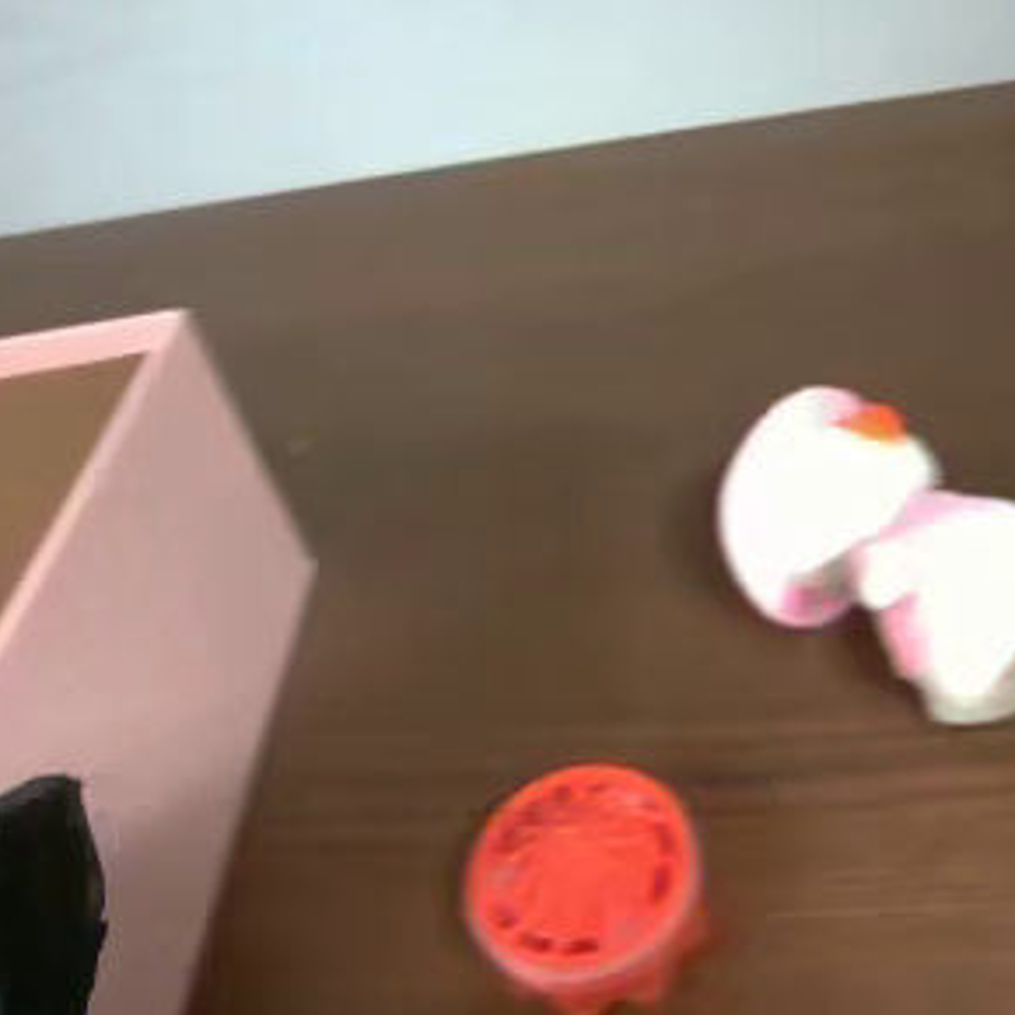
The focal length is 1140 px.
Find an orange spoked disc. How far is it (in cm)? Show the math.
Position in the image: (589, 852)
Edges: (467, 892), (698, 892)
Apparent size = 698 - 467 = 231 px
Actual size ≈ 5.1 cm
Distance from the camera = focal length × actual size / apparent size = 1140 × 5.1 / 231 = 25.2 cm
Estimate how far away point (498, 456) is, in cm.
41.2
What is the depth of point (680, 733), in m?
0.30
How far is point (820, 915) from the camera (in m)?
0.26
